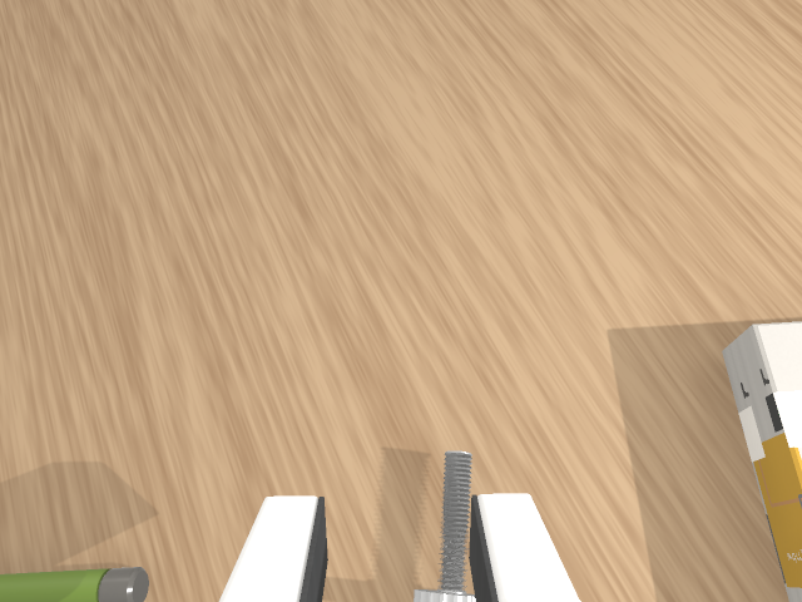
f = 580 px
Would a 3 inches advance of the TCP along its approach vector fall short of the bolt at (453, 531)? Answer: no
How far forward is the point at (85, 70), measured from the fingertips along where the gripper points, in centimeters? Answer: 19.3 centimeters
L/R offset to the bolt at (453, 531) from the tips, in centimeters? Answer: 1.4 centimeters to the right
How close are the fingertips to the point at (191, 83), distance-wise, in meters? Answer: 0.215 meters
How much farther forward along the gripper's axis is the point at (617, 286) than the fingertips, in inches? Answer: 3.6 inches
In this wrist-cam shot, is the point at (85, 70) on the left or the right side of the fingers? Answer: left
